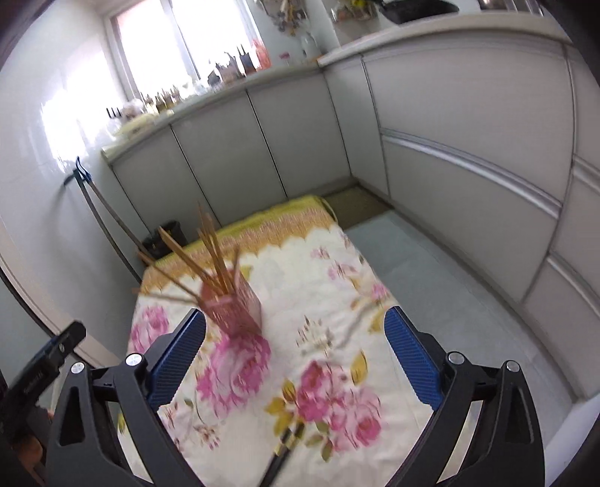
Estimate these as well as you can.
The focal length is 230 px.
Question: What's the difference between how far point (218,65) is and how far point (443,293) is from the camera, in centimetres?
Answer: 54.7

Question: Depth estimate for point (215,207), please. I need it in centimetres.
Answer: 119.5

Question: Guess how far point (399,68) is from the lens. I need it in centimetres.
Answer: 49.5

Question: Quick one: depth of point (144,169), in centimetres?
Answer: 95.8

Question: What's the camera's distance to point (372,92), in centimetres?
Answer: 70.0

